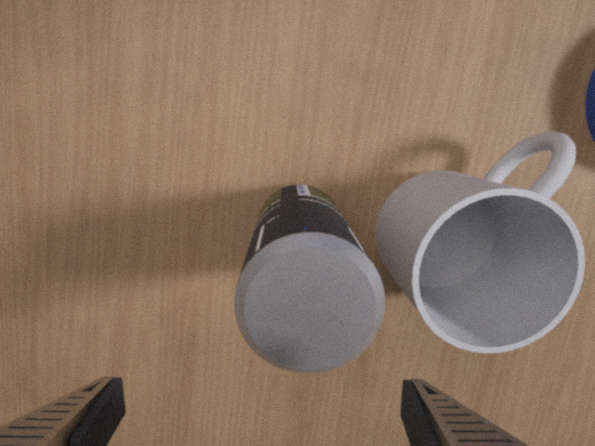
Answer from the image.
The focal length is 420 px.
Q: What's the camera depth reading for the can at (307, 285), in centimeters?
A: 14.1 cm.
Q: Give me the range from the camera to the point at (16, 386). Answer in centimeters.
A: 29.4 cm.
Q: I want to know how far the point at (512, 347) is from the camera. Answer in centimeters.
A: 20.4 cm.
